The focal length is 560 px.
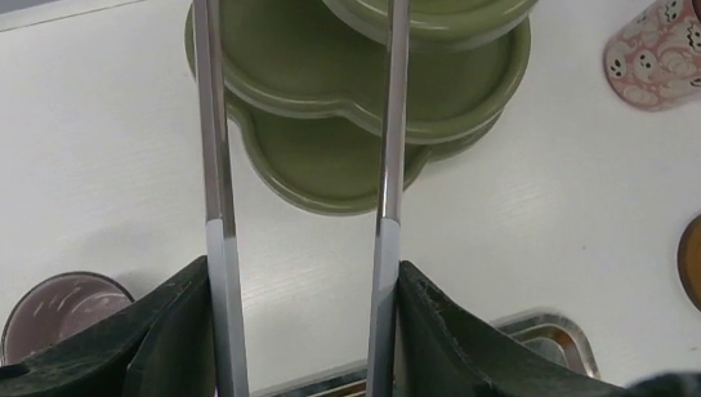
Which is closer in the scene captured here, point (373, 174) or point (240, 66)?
point (240, 66)

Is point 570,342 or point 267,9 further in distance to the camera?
point 570,342

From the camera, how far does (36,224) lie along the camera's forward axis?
0.43m

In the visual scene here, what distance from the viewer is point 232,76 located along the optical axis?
34.0 centimetres

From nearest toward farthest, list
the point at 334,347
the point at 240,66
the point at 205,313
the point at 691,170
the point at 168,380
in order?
the point at 168,380 → the point at 205,313 → the point at 240,66 → the point at 334,347 → the point at 691,170

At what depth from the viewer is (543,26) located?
21.10 inches

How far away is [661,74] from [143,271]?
0.45 meters

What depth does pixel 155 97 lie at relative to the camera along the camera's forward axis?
47.0 centimetres

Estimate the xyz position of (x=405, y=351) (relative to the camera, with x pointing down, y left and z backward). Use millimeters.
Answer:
(31, -11, -112)

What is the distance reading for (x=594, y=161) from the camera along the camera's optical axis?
0.51 meters

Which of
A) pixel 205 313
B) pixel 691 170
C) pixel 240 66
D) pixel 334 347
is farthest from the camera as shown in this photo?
pixel 691 170

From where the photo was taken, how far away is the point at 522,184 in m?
0.50

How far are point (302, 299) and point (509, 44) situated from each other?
0.25m

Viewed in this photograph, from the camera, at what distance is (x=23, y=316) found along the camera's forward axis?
34.6 cm

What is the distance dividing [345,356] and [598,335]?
0.22 metres

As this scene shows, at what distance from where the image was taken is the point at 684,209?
1.690 feet

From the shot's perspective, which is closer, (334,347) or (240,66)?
(240,66)

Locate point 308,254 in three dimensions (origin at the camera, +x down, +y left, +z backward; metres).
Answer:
(0.046, 0.035, -0.460)

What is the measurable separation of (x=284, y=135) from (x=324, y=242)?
0.315 ft

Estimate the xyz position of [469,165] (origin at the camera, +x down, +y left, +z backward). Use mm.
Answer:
(-29, -104, -496)

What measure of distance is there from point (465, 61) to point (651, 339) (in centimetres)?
30.5

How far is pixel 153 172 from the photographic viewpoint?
17.99 inches

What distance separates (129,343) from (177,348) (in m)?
0.01
